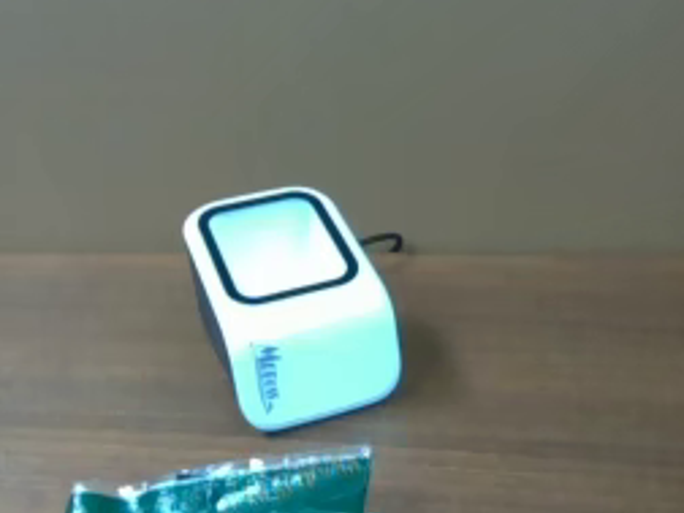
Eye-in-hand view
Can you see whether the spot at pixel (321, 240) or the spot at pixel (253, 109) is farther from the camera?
spot at pixel (253, 109)
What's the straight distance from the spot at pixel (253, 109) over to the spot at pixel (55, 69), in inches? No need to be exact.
6
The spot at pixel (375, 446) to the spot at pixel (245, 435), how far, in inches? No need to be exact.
3
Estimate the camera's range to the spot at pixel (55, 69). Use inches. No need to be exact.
25
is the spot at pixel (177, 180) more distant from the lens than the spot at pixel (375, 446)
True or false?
True.
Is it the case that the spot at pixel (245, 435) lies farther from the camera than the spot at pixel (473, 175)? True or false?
False.
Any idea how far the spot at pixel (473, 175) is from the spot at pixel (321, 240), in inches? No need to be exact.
7
